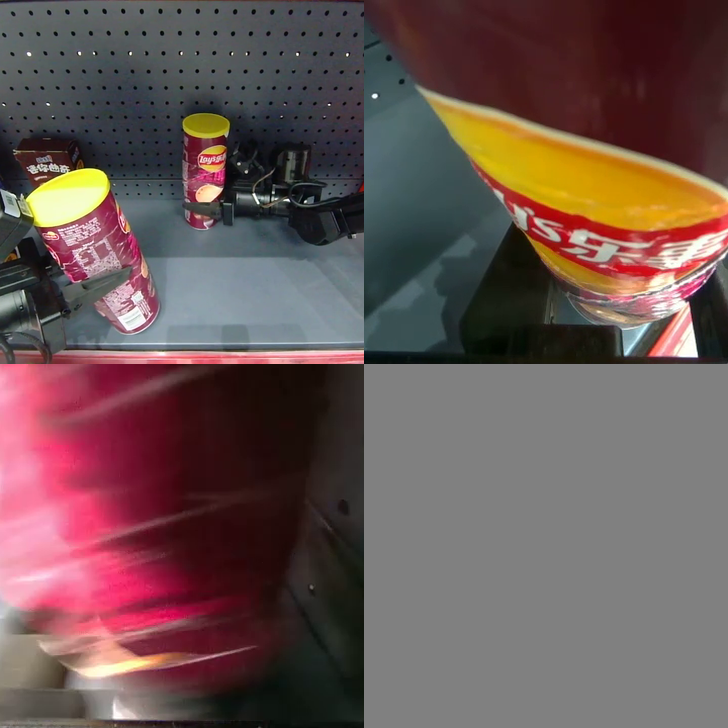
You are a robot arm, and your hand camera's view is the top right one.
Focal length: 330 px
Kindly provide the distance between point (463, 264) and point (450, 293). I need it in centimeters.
2.2 cm.
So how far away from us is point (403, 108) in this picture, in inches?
12.4 in.
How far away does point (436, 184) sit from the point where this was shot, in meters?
0.280 m.
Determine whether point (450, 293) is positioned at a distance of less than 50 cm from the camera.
Yes.
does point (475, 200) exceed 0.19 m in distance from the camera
Yes.
